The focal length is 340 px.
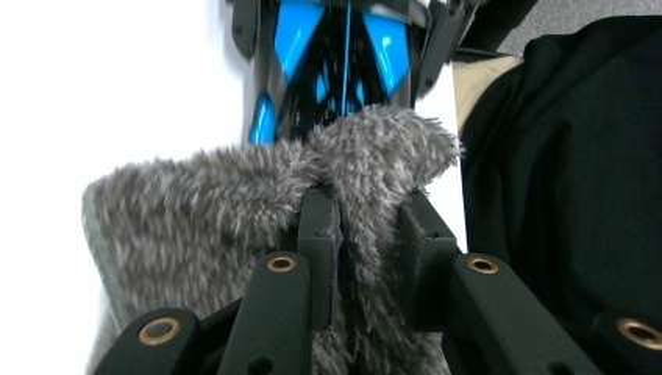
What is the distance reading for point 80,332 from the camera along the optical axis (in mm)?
122

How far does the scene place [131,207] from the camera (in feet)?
0.308

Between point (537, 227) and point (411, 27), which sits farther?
point (537, 227)

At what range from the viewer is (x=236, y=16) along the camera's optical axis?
13.3cm

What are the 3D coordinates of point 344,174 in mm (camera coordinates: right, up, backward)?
(3, 4, -89)

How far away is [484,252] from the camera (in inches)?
9.35

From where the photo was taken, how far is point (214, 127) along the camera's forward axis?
0.474 ft

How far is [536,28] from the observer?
1014 mm

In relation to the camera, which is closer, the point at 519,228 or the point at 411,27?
the point at 411,27

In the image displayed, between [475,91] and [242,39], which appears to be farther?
[475,91]

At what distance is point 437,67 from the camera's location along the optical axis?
0.463 ft

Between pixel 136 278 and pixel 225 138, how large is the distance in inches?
2.77

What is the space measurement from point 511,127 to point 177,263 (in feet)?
0.816

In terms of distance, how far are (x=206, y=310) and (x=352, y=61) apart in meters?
0.104

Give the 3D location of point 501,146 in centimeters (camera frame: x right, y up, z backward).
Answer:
(12.8, 3.1, -25.3)

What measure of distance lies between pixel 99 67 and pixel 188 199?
3.60 inches

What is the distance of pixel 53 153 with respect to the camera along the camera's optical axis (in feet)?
0.430
